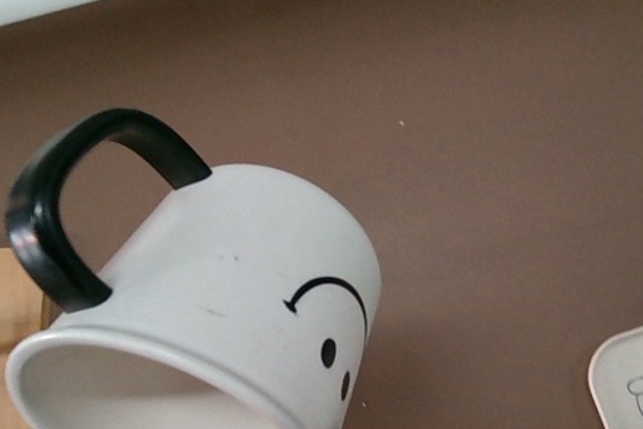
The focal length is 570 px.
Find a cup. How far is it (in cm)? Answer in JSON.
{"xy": [212, 348], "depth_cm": 12.8}
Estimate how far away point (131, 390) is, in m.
0.184
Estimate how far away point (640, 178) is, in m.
0.450
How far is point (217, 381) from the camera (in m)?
0.126
